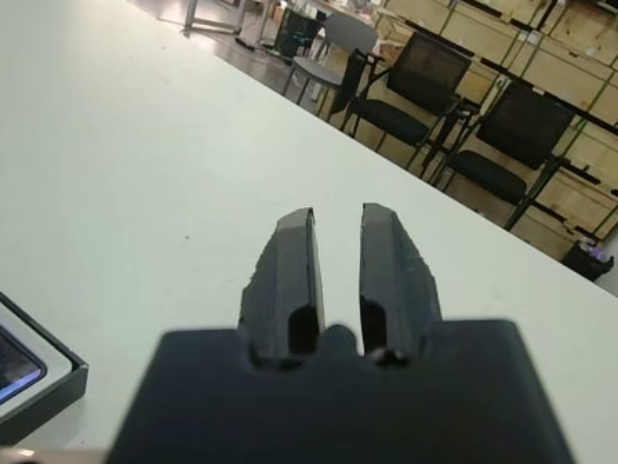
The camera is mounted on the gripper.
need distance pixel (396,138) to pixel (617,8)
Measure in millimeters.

Estimated: 1629 mm.

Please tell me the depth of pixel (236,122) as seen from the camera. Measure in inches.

Depth: 20.9 in.

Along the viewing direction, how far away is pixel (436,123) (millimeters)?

The depth is 2569 mm.

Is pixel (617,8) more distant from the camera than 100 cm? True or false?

True

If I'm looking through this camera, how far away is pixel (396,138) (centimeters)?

The camera is 249.8 cm from pixel (396,138).

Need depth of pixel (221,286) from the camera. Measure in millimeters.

I'd estimate 285 mm.

